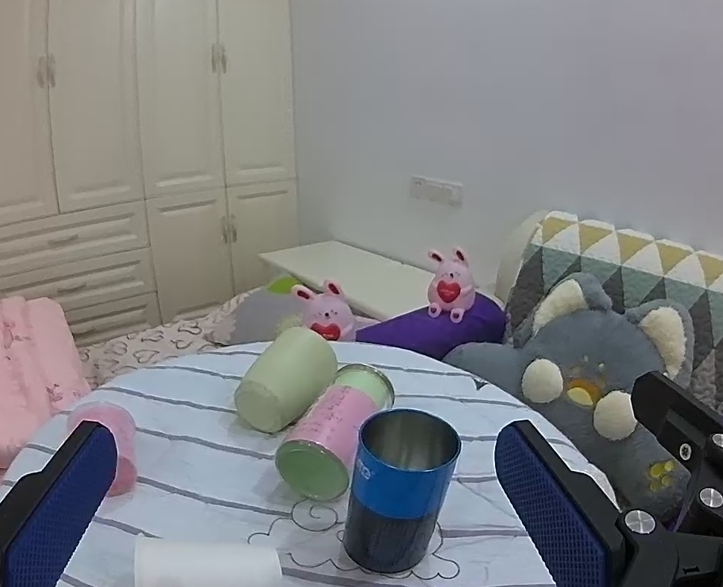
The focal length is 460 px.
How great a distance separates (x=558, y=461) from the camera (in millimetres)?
90

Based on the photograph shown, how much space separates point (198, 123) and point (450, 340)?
5.101 feet

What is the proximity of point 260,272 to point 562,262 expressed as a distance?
161.0 cm

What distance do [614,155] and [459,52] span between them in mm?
623

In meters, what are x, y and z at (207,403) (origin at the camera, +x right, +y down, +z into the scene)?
(-0.170, 0.124, 0.481)

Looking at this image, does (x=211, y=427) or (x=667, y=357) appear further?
(x=667, y=357)

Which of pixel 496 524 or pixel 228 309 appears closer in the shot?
pixel 496 524

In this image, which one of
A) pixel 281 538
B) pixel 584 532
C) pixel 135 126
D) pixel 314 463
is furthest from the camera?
pixel 135 126

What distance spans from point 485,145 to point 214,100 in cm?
126.6

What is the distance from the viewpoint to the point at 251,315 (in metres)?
1.455

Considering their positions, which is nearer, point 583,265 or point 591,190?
point 583,265

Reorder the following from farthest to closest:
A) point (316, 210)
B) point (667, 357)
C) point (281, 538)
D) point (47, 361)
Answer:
point (316, 210), point (47, 361), point (667, 357), point (281, 538)

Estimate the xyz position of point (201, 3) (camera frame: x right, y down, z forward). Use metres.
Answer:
(-0.696, -1.353, 1.722)

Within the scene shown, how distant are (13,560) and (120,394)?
487 millimetres

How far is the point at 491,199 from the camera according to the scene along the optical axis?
4.626 feet

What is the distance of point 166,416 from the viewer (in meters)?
0.449

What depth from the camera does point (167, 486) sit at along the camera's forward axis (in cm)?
35.2

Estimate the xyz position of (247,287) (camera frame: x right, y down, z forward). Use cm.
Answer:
(-57.4, -3.0, 227.2)

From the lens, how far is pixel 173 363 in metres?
0.560

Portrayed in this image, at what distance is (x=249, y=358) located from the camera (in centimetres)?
58.0

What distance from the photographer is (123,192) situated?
5.789ft

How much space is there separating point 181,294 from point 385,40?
145.1 centimetres

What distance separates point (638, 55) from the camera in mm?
906
